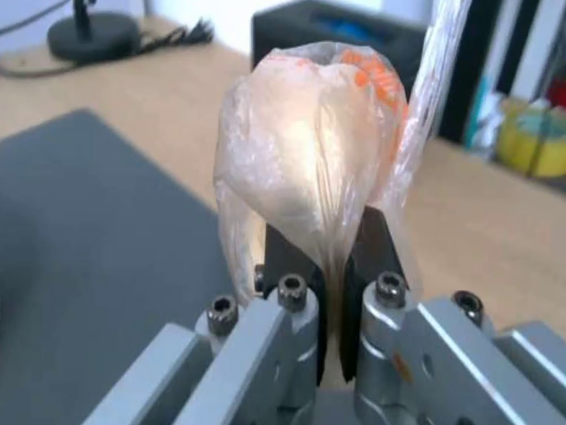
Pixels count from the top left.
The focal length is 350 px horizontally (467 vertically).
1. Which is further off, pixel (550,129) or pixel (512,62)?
pixel (512,62)
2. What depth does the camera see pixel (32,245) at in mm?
296
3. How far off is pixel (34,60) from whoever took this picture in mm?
554
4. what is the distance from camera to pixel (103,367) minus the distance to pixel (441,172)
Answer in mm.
-157
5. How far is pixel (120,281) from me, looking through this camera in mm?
273
